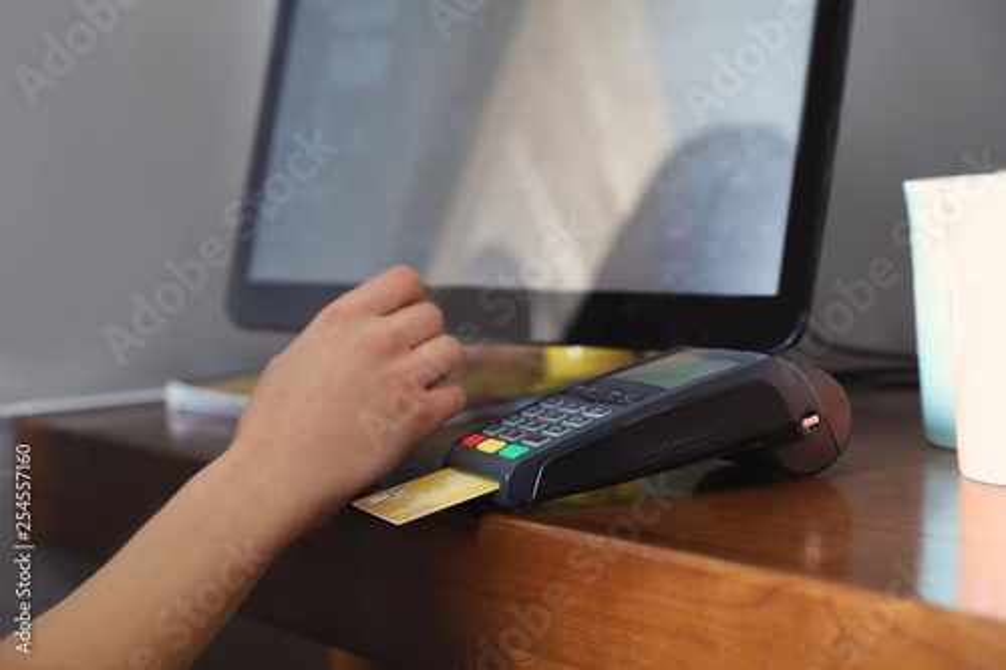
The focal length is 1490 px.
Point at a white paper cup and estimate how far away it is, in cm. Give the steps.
Pixel: (932, 306)
Opposite edges: (924, 180), (940, 445)
Size in the image = √((940 − 924)² + (445 − 180)²) = 265 px
Actual size ≈ 11.4 cm
Distance = focal length × actual size ÷ size in the image = 1490 × 11.4 ÷ 265 = 64.1 cm
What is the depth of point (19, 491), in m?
0.809
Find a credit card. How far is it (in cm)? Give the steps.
Pixel: (425, 495)
Opposite edges: (353, 506), (497, 481)
Size in the image = √((497 − 353)² + (506 − 481)²) = 146 px
Actual size ≈ 5.3 cm
Distance = focal length × actual size ÷ size in the image = 1490 × 5.3 ÷ 146 = 54.1 cm
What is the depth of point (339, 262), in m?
0.846
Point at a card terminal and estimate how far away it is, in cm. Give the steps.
Pixel: (662, 425)
Opposite edges: (445, 457), (848, 401)
Size in the image = √((848 − 445)² + (457 − 401)²) = 407 px
Actual size ≈ 14.8 cm
Distance = focal length × actual size ÷ size in the image = 1490 × 14.8 ÷ 407 = 54.2 cm
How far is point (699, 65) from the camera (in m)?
0.677
